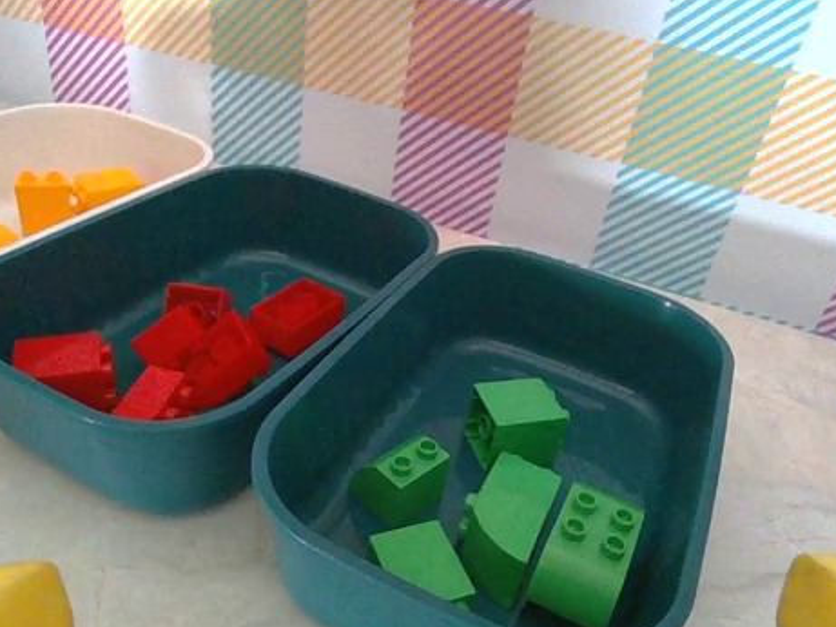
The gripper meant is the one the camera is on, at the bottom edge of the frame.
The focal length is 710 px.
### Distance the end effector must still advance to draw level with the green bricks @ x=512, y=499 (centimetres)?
It's 17.0 centimetres.

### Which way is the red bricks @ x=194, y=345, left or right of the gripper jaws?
Left, I think.

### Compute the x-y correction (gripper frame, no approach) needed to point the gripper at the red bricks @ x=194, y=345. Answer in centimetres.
The in-plane displacement from the gripper axis to the red bricks @ x=194, y=345 amounts to 11.4 centimetres left and 9.6 centimetres down.

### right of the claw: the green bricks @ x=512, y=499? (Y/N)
Y.

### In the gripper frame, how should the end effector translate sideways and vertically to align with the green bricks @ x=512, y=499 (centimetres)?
The gripper should go 4.0 centimetres right and 12.4 centimetres down.

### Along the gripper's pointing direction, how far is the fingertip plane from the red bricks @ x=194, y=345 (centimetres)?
25.4 centimetres forward.

